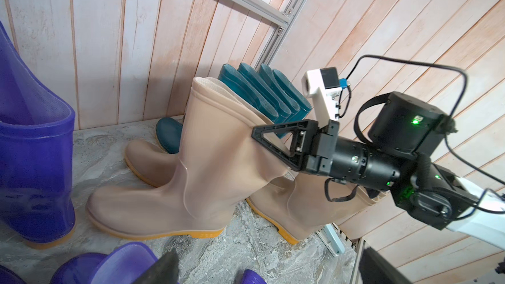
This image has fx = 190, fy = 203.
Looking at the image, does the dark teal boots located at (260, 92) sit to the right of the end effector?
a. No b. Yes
a.
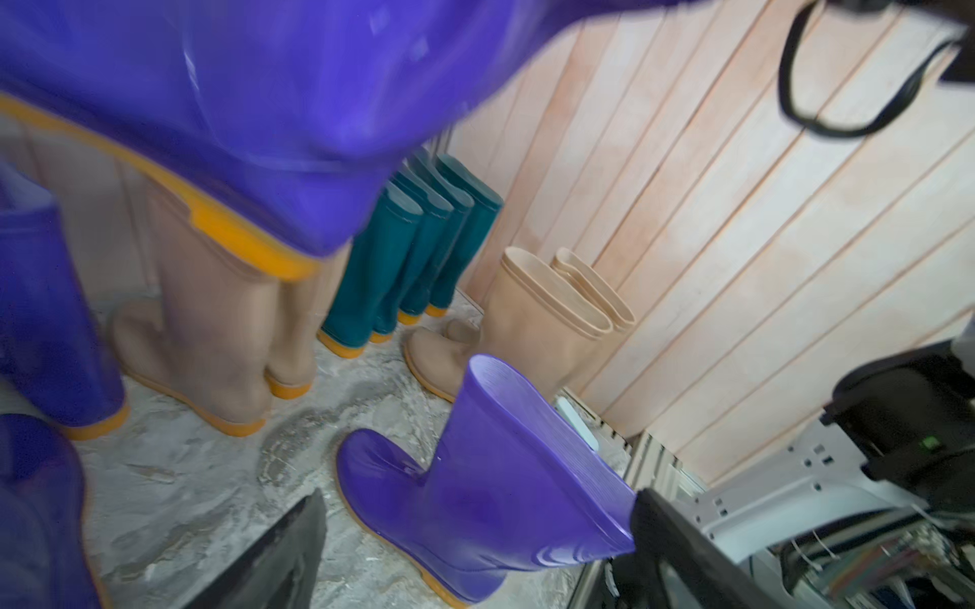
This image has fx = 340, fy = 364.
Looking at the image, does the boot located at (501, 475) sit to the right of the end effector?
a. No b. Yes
b.
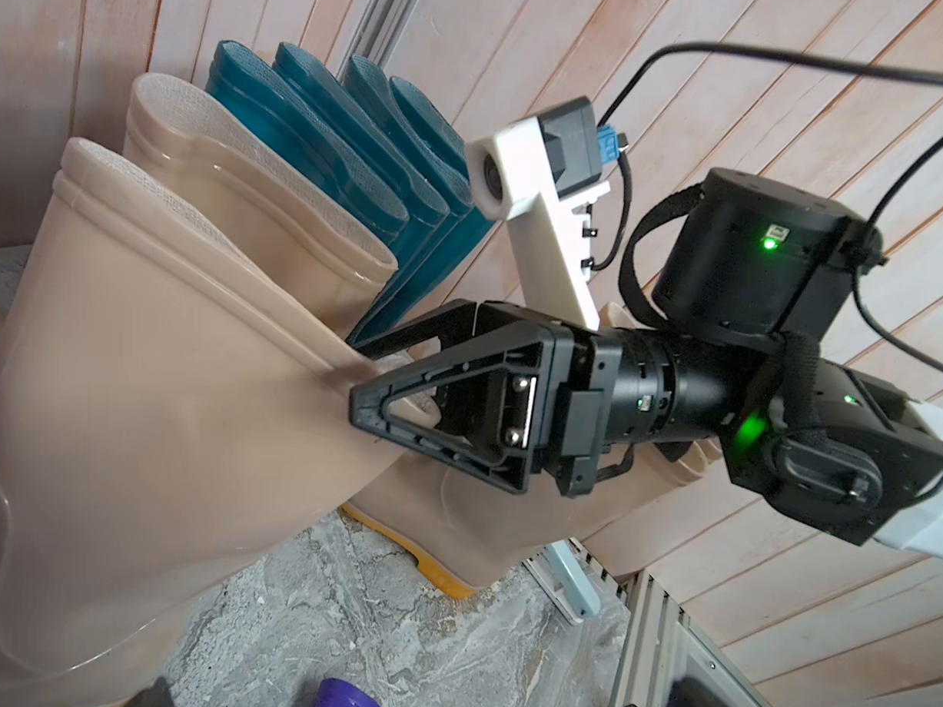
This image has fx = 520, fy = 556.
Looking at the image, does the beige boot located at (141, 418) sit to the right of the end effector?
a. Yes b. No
b.
